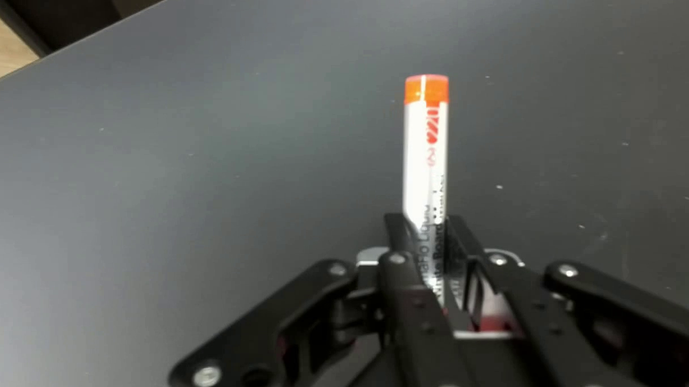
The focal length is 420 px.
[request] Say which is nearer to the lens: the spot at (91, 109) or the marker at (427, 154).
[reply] The closer one is the marker at (427, 154).
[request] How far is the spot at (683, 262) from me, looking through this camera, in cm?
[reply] 26.8 cm from the camera.
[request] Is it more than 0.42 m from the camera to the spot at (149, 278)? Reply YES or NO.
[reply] NO
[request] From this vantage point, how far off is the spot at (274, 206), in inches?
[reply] I'd estimate 9.1 in.
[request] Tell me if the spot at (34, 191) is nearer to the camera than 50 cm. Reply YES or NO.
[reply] YES
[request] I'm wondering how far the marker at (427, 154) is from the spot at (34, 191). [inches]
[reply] Somewhere around 7.7 in.
